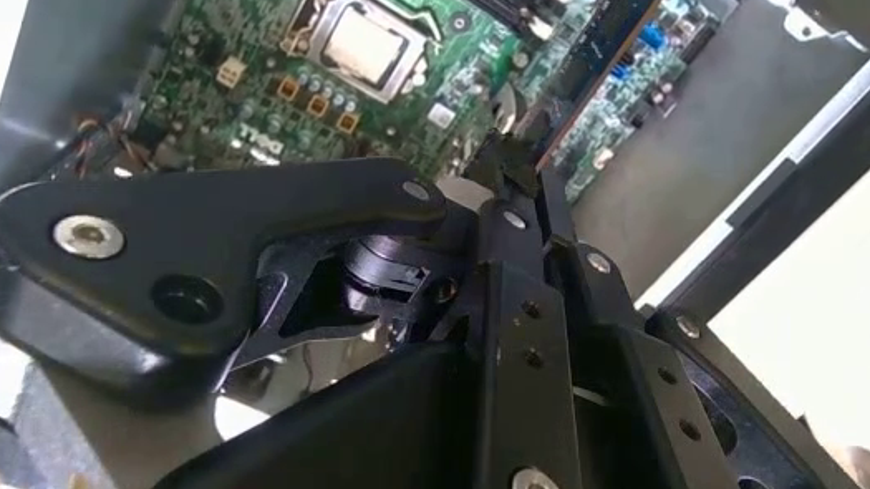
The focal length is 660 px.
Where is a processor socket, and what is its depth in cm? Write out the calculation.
Position in the image: (345, 29)
Endpoints: (300, 5), (425, 68)
Size in pixels = sqrt((425 - 300)**2 + (68 - 5)**2) = 140 px
Real size ~ 7.2 cm
Distance = focal length * real size / size in pixels = 660 * 7.2 / 140 = 33.9 cm
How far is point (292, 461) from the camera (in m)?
0.06
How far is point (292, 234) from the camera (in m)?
0.09
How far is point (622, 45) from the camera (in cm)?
14.5
